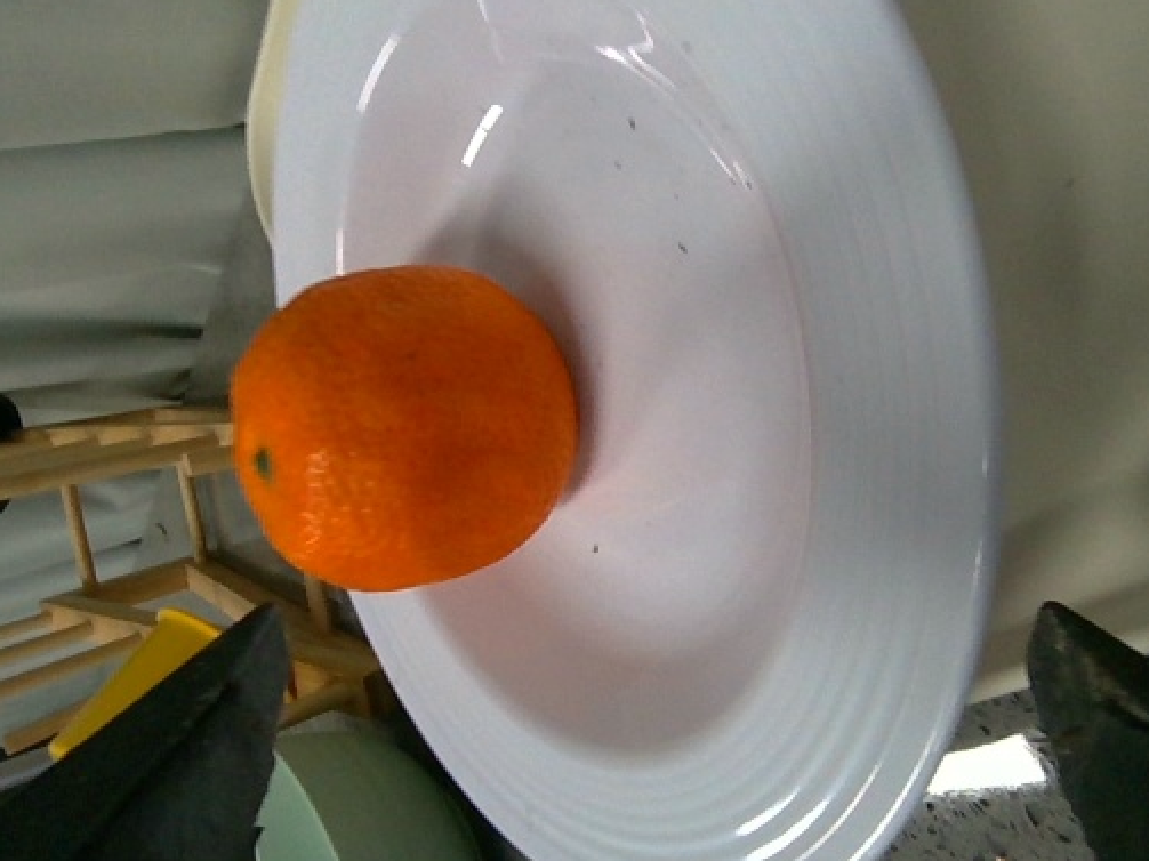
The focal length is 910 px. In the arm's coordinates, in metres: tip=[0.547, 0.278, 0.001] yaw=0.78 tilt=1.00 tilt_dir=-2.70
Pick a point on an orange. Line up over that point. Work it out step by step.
Orange: pixel (403, 400)
Where the gripper would land: (885, 547)
Offset right in the image ≈ -0.093 m
Offset up in the image ≈ 0.006 m
Image right, in the arm's axes = (cos(yaw), sin(yaw)) = (cos(0.78), sin(0.78)) = (0.711, 0.703)
Image up, in the arm's axes = (-sin(yaw), cos(yaw)) = (-0.703, 0.711)
Move = offset right · image right + offset up · image up = -0.093 · (0.711, 0.703) + 0.006 · (-0.703, 0.711) = (-0.070, -0.061) m
Goal = tip + move = (0.547, 0.278) + (-0.070, -0.061) = (0.477, 0.217) m
Length of the move = √((-0.070)² + (-0.061)²) = 0.093 m
Lined up already (within 0.02 m)? 0.093 ≥ 0.02, so no
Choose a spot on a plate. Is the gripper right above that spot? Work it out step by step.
Plate: pixel (631, 92)
Where the gripper would land: (885, 547)
Offset right in the image ≈ -0.075 m
Offset up in the image ≈ 0.066 m
Image right, in the arm's axes = (cos(yaw), sin(yaw)) = (cos(0.78), sin(0.78)) = (0.711, 0.703)
Image up, in the arm's axes = (-sin(yaw), cos(yaw)) = (-0.703, 0.711)
Move = offset right · image right + offset up · image up = -0.075 · (0.711, 0.703) + 0.066 · (-0.703, 0.711) = (-0.100, -0.006) m
Goal = tip + move = (0.547, 0.278) + (-0.100, -0.006) = (0.447, 0.272) m
Length of the move = √((-0.100)² + (-0.006)²) = 0.100 m
Lined up (within 0.02 m)? 0.100 ≥ 0.02, so no
